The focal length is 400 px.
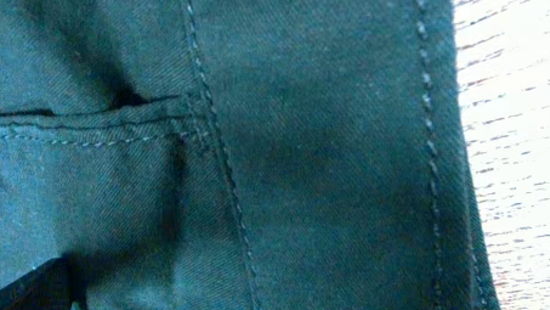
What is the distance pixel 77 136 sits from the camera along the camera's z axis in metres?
0.08

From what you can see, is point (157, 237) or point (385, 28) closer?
point (385, 28)

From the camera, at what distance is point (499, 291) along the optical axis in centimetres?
10.0

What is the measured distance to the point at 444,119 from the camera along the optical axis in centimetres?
6.6

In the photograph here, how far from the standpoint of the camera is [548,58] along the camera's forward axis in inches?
3.08

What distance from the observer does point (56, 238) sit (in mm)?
89

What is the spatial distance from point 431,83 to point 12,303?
8.0 cm

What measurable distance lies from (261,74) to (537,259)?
0.08 m

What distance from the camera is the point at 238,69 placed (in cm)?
6.8

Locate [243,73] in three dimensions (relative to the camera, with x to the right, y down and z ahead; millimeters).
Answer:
(-6, -14, 68)

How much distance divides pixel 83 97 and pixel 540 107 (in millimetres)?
92

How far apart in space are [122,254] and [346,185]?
0.05 m

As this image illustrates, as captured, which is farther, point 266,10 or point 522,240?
point 522,240

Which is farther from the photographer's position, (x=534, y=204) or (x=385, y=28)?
(x=534, y=204)

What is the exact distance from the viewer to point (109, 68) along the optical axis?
0.253ft

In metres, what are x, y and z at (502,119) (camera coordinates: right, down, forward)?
(0.045, -0.007, 0.084)

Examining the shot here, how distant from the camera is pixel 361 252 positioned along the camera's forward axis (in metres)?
0.07

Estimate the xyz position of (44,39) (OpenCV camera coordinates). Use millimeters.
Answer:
(-47, -24, 75)

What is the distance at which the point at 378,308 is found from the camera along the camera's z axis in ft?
0.26

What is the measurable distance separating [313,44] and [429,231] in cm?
3.8
